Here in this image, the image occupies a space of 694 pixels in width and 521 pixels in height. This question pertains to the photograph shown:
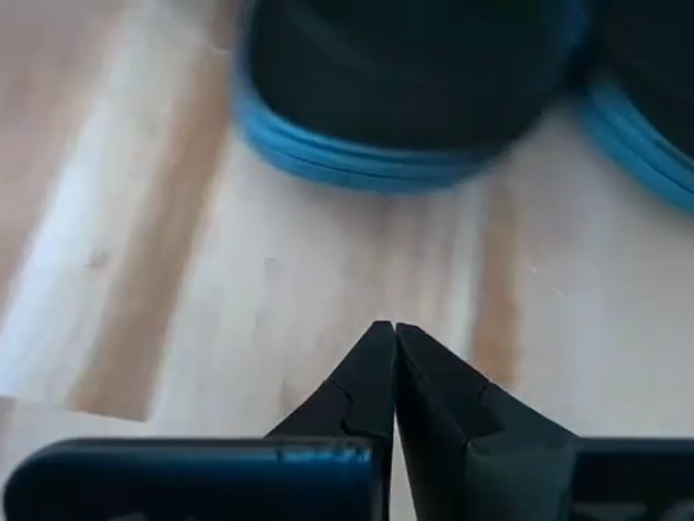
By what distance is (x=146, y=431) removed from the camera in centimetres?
12.5

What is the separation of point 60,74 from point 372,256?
0.375 feet

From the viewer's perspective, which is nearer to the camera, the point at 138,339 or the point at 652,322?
the point at 138,339

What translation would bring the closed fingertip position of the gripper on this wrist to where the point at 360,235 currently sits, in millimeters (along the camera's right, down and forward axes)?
(-8, -28, 42)

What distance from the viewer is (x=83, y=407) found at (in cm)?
12.5

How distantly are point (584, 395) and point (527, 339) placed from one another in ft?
0.085

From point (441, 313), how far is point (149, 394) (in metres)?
0.088

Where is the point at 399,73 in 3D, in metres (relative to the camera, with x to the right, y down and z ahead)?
(0.016, -0.055, 0.138)

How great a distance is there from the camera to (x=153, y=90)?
0.153 metres

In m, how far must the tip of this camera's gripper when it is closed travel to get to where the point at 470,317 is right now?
0.048

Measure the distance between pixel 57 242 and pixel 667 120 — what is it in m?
0.194

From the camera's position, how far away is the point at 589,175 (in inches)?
6.76

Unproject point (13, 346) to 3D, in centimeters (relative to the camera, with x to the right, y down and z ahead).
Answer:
(-8.9, 2.3, 12.7)

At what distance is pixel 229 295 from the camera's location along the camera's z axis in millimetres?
139

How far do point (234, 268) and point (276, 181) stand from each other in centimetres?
3.1

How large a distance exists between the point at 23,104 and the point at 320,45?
9.3 cm

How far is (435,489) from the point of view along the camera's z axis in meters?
0.072

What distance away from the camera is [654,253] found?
0.167 meters

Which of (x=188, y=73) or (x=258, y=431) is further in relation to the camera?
(x=188, y=73)

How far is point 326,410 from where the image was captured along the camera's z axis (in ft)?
0.213

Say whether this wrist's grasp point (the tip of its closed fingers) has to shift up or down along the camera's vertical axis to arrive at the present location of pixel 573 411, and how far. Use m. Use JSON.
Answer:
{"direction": "down", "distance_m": 0.028}

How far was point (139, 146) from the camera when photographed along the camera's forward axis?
147 mm

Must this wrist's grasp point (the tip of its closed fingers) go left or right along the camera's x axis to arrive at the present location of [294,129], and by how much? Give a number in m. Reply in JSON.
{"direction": "left", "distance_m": 0.027}

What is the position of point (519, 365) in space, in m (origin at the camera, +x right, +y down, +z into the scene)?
(0.055, 0.033, 0.147)

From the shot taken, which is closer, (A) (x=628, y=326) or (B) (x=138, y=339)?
(B) (x=138, y=339)
